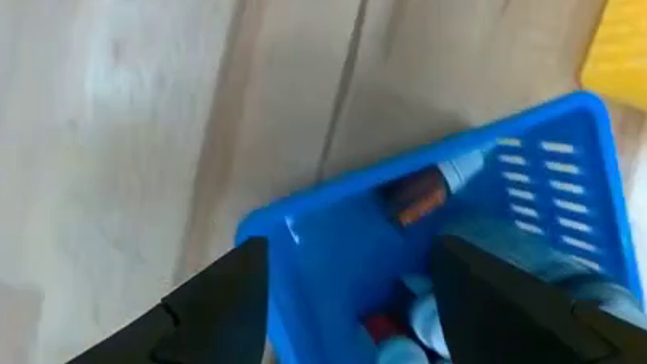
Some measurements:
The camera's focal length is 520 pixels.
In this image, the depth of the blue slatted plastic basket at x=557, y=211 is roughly 7.1 in.
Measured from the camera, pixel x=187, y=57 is 7.1 in away.
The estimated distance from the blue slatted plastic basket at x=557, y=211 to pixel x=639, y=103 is 1.7 in.
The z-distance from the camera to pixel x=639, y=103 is 6.7 in.
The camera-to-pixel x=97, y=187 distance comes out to 7.2 in.
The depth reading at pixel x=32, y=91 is 6.8 in.
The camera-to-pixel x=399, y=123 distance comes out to 7.9 in.
